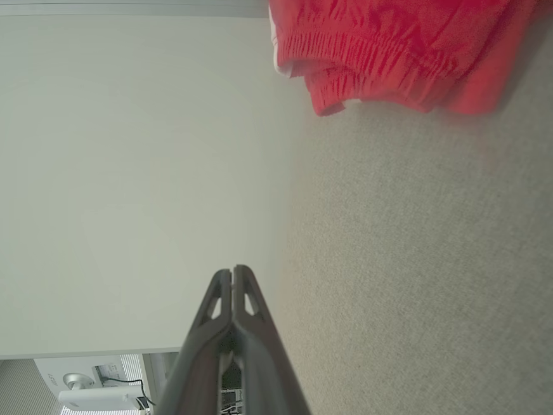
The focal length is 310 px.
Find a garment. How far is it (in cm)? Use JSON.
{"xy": [415, 51], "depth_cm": 12.8}
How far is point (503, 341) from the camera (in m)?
0.138
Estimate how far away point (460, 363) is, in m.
0.160
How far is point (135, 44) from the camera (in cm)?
60.7
